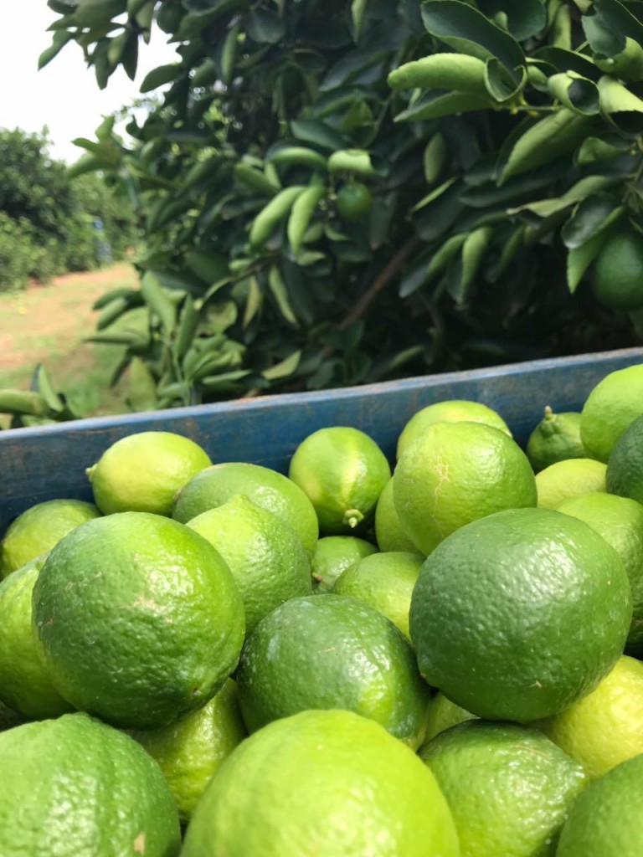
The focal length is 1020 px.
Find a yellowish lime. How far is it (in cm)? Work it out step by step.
Location: (449, 417)
Edges: (402, 429), (499, 414)
Apparent size = √((499 - 402)² + (429 - 414)²) = 98 px
Actual size ≈ 4.6 cm
Distance = focal length × actual size / apparent size = 1020 × 4.6 / 98 = 47.9 cm
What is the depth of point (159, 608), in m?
0.328
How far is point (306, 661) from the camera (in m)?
0.339
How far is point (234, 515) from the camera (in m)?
0.381
